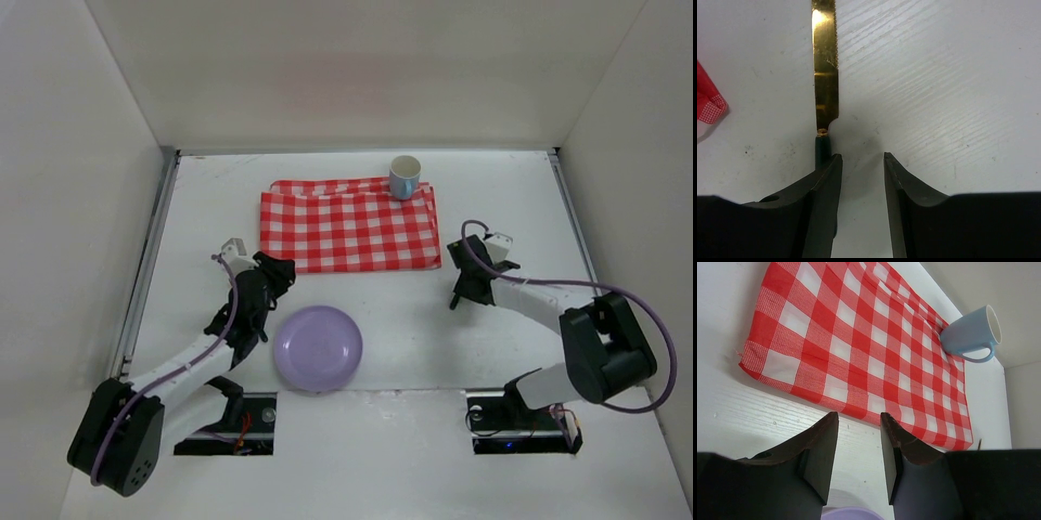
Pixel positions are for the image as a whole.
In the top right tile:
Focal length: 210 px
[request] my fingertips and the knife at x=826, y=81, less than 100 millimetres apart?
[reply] Yes
